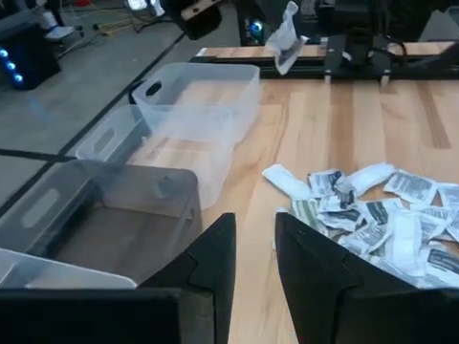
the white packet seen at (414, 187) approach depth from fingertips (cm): 27.2
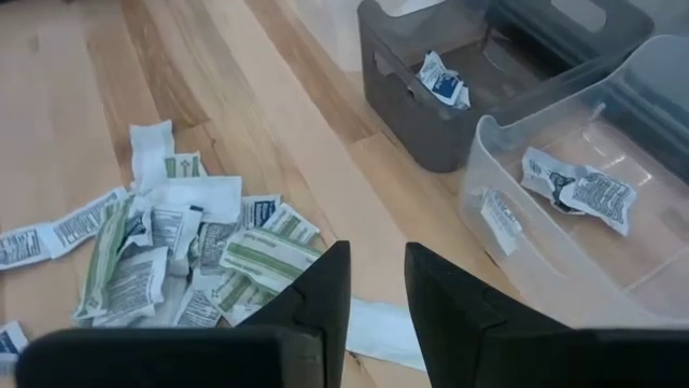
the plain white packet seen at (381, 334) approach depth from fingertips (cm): 7.7
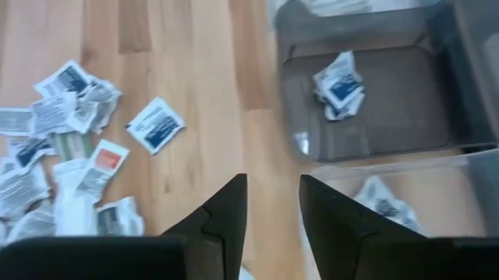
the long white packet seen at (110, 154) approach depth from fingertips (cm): 14.1
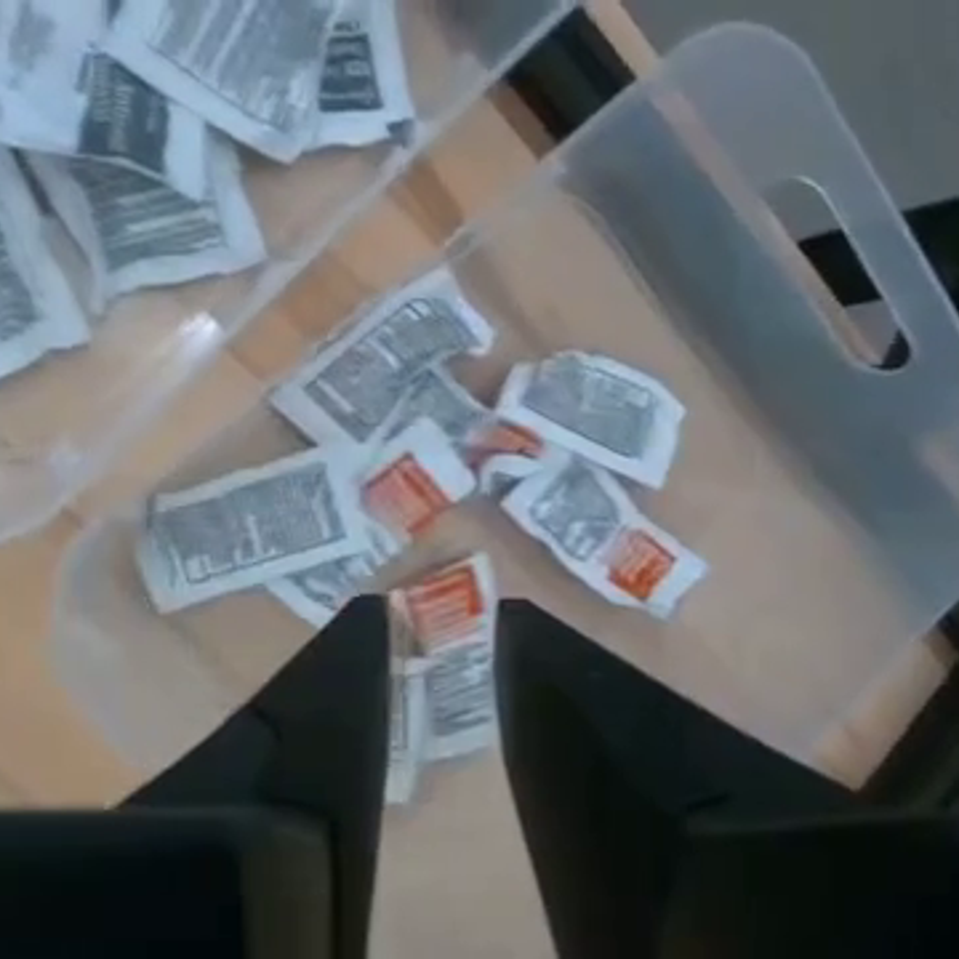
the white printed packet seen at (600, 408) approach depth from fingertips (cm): 14.6
